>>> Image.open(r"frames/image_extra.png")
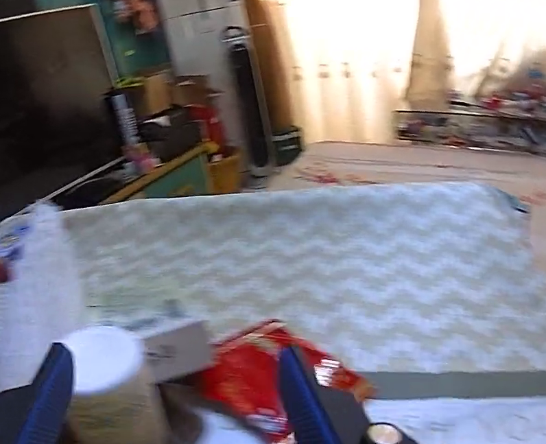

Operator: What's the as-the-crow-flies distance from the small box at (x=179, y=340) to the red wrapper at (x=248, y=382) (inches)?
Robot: About 2.1 inches.
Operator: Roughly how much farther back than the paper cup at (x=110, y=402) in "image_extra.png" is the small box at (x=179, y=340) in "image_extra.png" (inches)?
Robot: About 2.7 inches.
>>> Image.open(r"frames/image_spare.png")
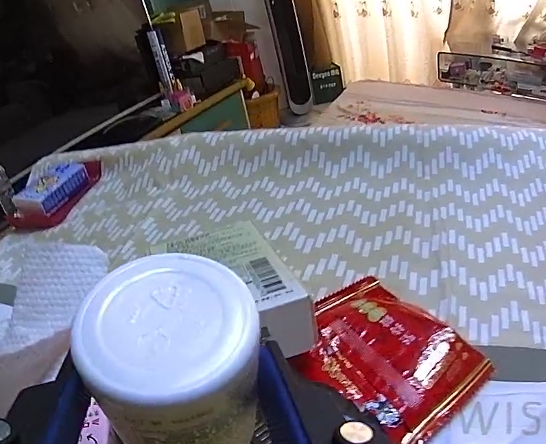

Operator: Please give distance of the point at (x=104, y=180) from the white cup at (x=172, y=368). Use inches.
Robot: About 16.7 inches.
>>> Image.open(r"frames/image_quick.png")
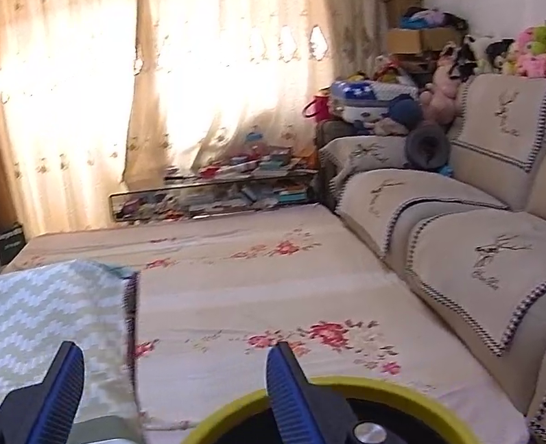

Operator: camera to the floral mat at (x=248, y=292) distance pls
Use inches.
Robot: About 62.2 inches.
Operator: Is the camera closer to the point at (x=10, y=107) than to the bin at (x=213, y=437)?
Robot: No.
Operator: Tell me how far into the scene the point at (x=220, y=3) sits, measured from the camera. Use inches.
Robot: About 101.6 inches.
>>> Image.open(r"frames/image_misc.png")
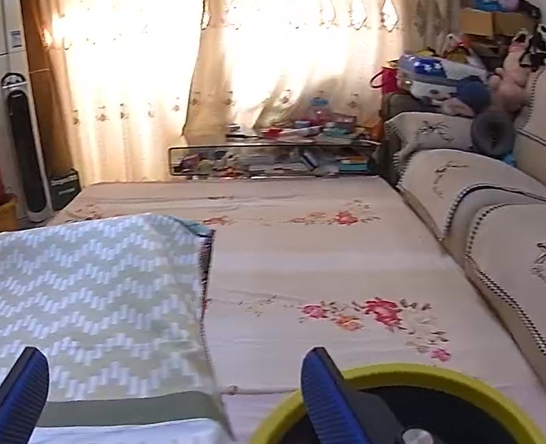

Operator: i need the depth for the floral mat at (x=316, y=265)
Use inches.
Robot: About 60.2 inches.
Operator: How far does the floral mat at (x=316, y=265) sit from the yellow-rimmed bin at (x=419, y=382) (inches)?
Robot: About 47.4 inches.
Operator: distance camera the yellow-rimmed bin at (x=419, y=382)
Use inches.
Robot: About 12.8 inches.
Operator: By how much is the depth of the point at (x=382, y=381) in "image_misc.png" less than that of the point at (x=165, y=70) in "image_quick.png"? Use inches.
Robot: 91.9 inches.
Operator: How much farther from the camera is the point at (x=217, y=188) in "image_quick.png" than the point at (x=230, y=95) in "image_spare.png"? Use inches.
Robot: 20.6 inches.
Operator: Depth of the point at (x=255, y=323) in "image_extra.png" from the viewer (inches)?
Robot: About 12.6 inches.
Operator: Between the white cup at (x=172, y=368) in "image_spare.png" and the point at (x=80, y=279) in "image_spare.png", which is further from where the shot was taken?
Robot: The point at (x=80, y=279) in "image_spare.png".
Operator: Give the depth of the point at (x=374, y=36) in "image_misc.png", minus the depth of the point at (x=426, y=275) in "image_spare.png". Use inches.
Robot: 93.3 inches.
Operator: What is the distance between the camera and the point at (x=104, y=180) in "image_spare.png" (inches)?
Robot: About 18.3 inches.
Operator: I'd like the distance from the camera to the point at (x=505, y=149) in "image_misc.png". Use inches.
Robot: About 74.8 inches.
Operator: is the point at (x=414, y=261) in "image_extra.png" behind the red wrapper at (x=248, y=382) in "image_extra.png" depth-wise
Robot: Yes.
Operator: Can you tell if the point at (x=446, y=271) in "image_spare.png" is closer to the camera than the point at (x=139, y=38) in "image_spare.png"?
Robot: Yes.
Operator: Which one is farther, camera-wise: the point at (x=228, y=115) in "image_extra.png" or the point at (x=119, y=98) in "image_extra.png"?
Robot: The point at (x=228, y=115) in "image_extra.png".
